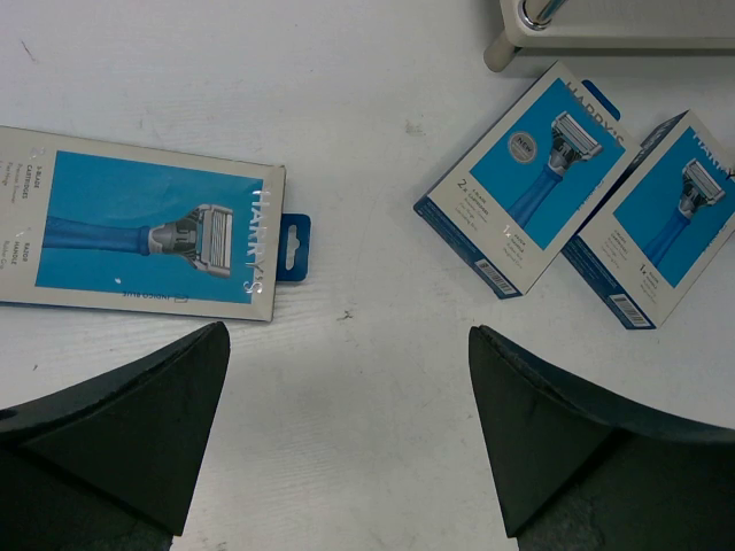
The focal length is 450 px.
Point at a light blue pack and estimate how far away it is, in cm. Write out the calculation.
Pixel: (513, 200)
Endpoints: (487, 133), (580, 225)
Size in the image = √((580 − 487)² + (225 − 133)²) = 131 px
Real size ≈ 11.0 cm
Distance = focal length × real size ÷ size in the image = 450 × 11.0 ÷ 131 = 37.8 cm
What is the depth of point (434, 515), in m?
0.354
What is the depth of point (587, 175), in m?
0.387
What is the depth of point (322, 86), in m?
0.375
